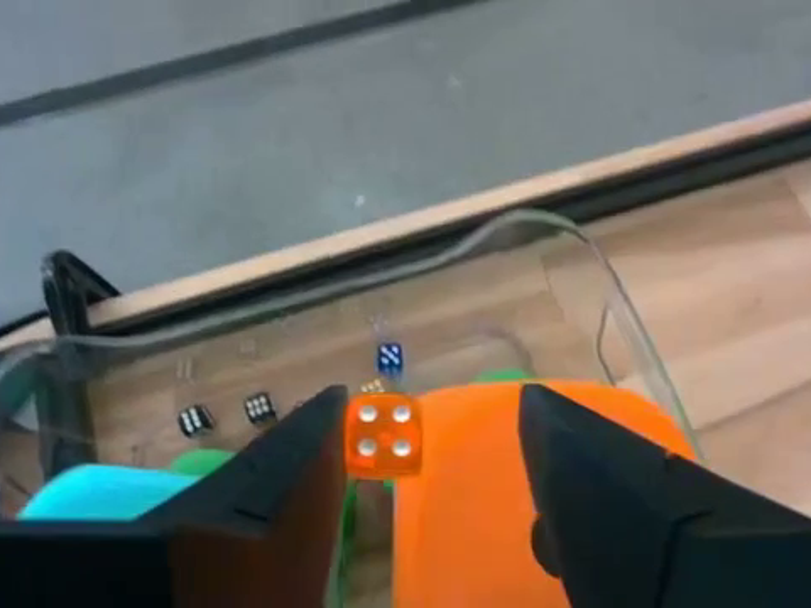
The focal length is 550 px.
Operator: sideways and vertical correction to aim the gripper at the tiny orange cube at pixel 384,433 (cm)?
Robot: 1.1 left and 0.0 down
